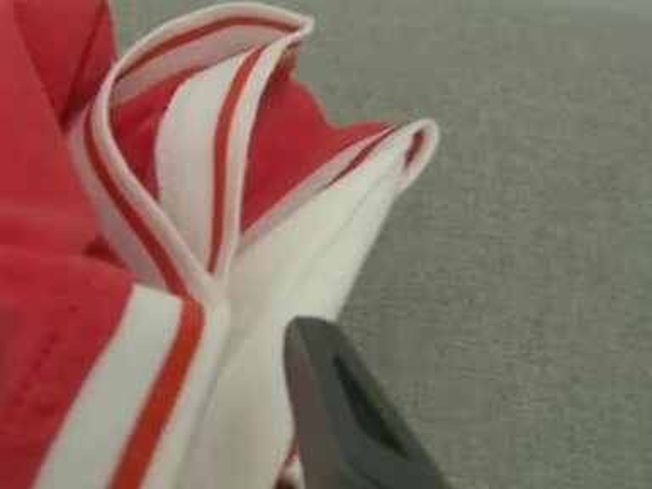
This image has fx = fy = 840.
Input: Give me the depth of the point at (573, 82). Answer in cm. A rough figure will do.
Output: 30cm.
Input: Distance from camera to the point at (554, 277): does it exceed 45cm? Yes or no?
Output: No.
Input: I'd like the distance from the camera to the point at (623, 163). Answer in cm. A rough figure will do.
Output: 28cm.
